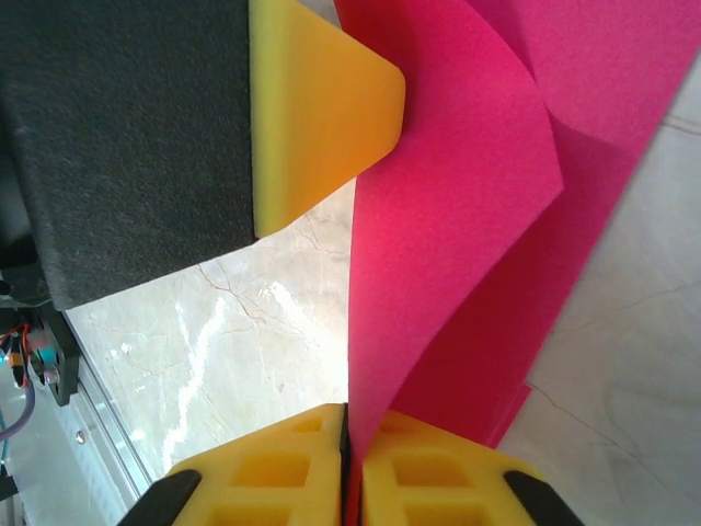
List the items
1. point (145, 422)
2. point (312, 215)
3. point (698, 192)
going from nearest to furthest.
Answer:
point (698, 192)
point (312, 215)
point (145, 422)

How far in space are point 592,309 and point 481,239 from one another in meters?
0.022

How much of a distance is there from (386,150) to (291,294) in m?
0.059

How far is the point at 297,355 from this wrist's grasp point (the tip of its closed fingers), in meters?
0.043

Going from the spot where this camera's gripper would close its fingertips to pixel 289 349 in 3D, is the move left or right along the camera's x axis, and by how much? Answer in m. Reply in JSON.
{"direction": "left", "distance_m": 0.019}

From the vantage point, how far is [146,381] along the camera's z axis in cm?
22.0

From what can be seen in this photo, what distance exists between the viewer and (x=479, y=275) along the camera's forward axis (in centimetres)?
8.0

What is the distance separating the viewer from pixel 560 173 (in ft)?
0.233

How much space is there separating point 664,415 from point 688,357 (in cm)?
1.1

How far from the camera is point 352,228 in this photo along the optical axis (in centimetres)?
10.5

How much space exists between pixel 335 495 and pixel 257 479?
0.019 m

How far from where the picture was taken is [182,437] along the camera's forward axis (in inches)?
8.01

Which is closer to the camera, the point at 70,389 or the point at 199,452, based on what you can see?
the point at 199,452

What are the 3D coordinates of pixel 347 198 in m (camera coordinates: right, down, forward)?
(0.001, -0.016, 0.106)

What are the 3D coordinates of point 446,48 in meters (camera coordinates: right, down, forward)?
(0.019, -0.040, 0.079)

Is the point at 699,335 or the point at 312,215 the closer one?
the point at 699,335

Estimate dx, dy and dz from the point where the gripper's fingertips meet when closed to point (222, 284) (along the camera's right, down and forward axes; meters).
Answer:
(-0.045, -0.028, 0.060)

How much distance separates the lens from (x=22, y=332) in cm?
34.0

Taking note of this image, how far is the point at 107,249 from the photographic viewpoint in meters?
0.061

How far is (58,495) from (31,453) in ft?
0.325

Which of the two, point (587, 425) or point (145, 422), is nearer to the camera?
point (587, 425)

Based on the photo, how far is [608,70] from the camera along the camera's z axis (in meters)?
0.065

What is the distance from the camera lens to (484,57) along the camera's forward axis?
0.075m

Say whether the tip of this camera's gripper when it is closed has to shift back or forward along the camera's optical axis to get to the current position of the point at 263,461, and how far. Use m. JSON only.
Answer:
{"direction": "back", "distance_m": 0.022}

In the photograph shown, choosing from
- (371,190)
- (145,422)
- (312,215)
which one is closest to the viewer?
(371,190)

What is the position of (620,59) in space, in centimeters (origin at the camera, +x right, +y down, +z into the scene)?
(4.1, -3.1, 6.4)

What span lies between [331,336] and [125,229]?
7.0 cm
